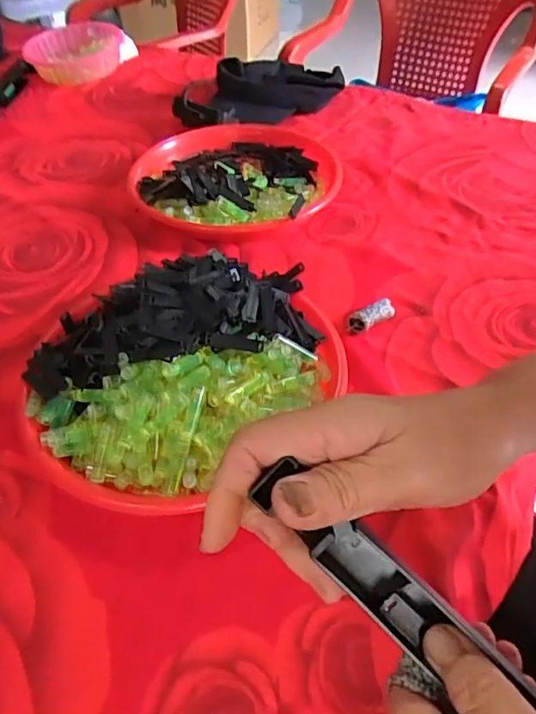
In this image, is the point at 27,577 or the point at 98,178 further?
the point at 98,178

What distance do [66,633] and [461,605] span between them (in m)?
0.245

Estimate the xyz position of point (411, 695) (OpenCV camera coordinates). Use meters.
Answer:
(0.060, 0.140, 0.224)

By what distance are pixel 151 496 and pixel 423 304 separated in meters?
0.314

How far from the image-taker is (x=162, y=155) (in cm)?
69.8

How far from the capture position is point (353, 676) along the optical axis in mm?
306

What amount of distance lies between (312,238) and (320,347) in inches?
8.13

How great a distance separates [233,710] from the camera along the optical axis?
29.5cm

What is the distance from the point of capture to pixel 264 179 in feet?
2.154

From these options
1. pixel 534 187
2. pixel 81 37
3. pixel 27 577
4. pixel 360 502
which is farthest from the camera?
pixel 81 37

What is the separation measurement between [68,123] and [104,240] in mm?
317

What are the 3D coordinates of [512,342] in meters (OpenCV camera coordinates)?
(0.219, -0.013, 0.485)

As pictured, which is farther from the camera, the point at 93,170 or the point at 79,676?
the point at 93,170

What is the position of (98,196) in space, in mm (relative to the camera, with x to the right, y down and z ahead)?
(-210, -199, 667)

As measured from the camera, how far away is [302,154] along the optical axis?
0.709 metres

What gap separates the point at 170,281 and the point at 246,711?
0.302 m

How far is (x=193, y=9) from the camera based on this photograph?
130.8 centimetres

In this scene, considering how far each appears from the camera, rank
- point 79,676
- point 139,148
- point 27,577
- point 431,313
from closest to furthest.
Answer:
1. point 79,676
2. point 27,577
3. point 431,313
4. point 139,148

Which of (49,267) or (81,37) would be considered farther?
(81,37)

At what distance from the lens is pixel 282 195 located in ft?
2.009

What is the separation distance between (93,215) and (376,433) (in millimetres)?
527

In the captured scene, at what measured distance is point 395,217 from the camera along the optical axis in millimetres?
624

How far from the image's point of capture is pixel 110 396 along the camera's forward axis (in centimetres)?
39.5
